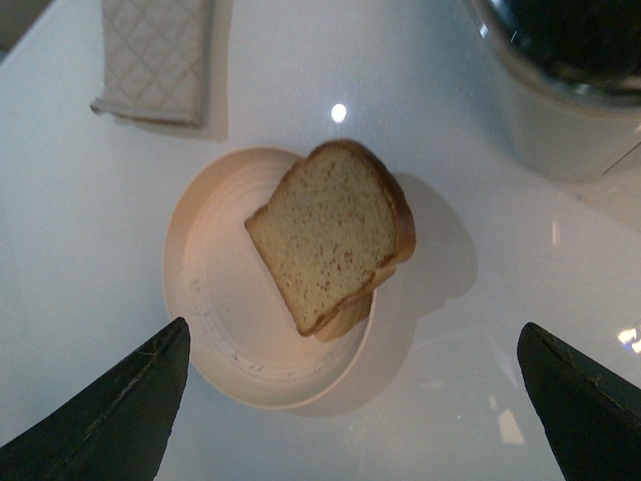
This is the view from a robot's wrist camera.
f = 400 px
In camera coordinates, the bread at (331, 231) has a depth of 0.286 meters.
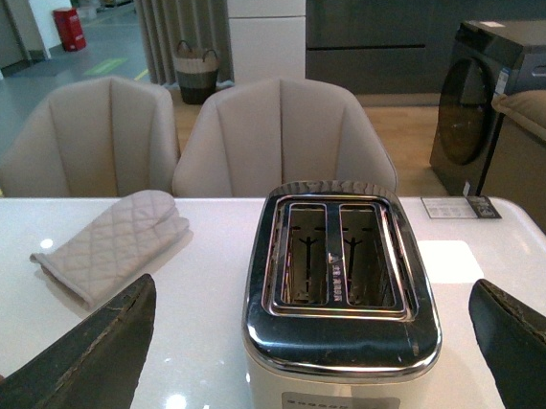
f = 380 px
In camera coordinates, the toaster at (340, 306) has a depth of 0.301 meters.
